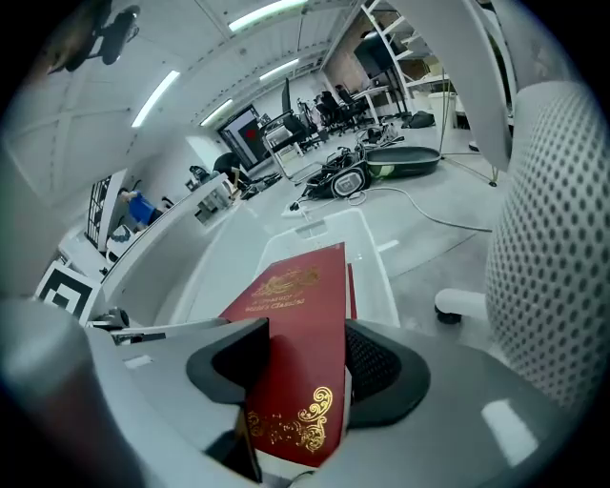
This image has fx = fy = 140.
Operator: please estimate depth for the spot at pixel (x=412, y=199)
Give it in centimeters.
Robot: Somewhere near 51.0 cm.
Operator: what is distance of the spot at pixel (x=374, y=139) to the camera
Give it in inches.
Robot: 44.4 in or so.
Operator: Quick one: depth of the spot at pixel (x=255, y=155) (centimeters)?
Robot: About 614.7 cm.
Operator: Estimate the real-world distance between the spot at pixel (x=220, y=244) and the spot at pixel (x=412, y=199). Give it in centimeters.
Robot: Straight line: 71.0 cm.
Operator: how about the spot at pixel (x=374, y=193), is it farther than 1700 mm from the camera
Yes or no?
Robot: No
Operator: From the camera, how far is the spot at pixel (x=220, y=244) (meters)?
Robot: 0.323 m or so.
